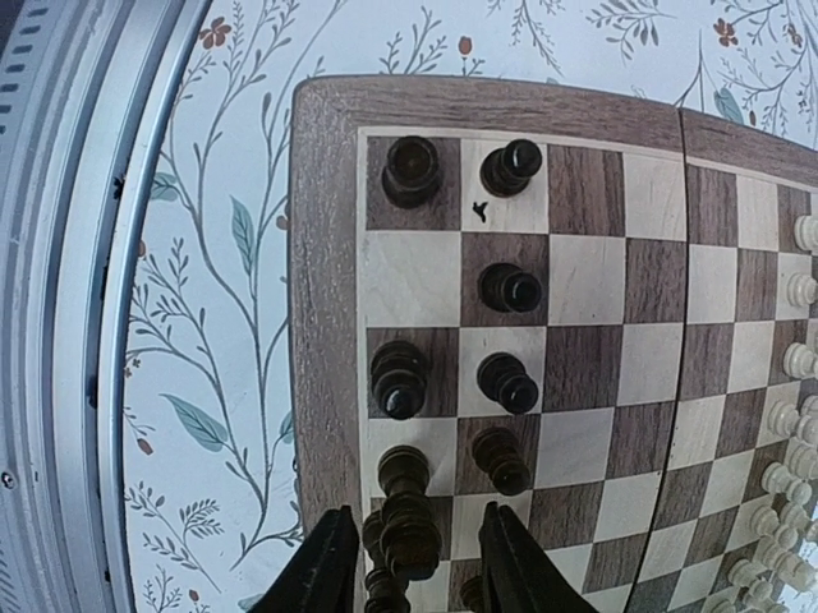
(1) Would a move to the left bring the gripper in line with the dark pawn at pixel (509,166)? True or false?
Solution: false
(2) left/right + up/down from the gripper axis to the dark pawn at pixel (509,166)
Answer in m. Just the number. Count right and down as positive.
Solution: 0.025, -0.073
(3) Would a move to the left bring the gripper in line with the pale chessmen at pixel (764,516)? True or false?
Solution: false
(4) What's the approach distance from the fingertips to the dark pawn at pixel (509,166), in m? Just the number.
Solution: 0.053
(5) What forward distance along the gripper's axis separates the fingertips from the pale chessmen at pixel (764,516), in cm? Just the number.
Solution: 2.9
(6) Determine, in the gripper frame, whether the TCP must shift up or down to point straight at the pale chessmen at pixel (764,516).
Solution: down
